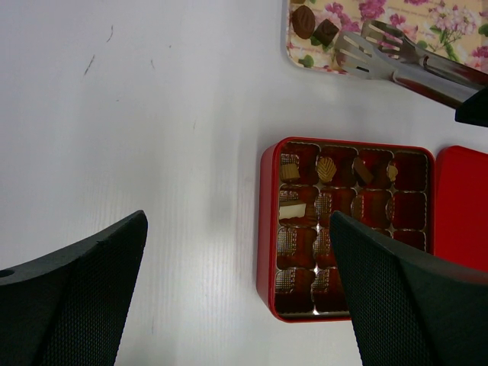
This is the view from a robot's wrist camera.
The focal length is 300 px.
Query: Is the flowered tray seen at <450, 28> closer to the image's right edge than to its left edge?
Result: yes
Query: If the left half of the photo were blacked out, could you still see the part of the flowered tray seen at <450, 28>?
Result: yes
